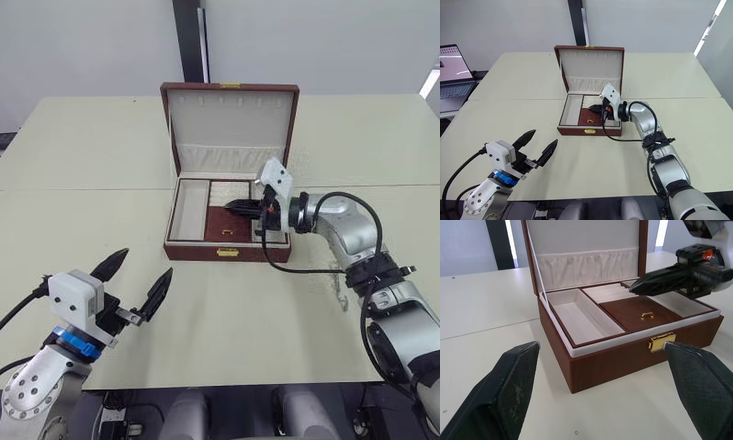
Operator: What distance is the spot at pixel (514, 319) from the camera at, in meters?
Robot: 0.338 m
Operator: is the spot at pixel (624, 247) nearer to camera compared to the gold handle at pixel (647, 315)
Robot: no
Operator: I need to know if the spot at pixel (446, 257) is closer than 0.4 m to the camera.
Robot: no
